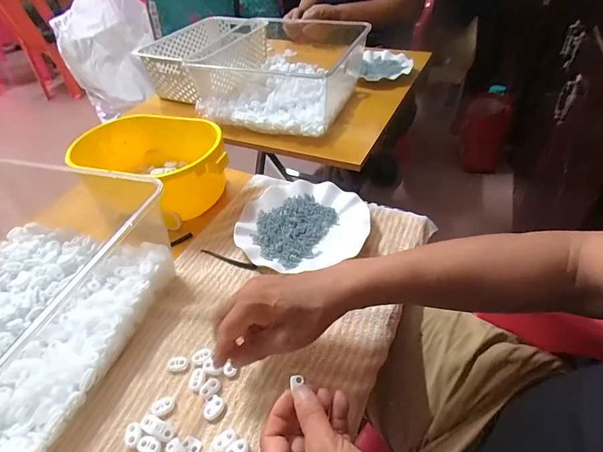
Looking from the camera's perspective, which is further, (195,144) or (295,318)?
(195,144)

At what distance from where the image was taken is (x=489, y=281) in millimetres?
370

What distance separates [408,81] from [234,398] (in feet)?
2.627

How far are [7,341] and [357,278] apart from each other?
38.7 centimetres

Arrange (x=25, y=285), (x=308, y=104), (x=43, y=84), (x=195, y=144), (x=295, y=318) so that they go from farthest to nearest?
(x=43, y=84), (x=308, y=104), (x=195, y=144), (x=25, y=285), (x=295, y=318)

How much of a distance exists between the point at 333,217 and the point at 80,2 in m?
1.518

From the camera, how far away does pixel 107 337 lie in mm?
402

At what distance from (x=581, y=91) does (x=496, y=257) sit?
474 millimetres

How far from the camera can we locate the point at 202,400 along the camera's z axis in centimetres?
38.0

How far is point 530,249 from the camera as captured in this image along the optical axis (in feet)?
1.192

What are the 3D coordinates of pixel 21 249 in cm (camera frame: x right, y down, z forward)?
(-37.0, 3.0, 49.8)

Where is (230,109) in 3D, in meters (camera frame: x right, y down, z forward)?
(-0.148, -0.245, 0.793)

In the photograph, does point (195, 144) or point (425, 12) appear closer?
point (195, 144)

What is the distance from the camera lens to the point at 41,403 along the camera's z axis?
36.2cm

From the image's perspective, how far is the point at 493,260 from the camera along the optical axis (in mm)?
369

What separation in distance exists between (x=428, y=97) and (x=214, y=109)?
0.962 meters

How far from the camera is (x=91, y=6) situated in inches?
57.45

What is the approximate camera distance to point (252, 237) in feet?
1.728

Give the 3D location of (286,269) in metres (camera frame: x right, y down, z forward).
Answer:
(-0.019, 0.056, 0.478)

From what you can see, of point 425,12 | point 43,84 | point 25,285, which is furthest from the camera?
point 43,84

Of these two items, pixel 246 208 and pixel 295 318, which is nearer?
pixel 295 318

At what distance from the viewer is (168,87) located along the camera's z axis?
0.898 meters

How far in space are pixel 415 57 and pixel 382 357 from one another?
33.61 inches
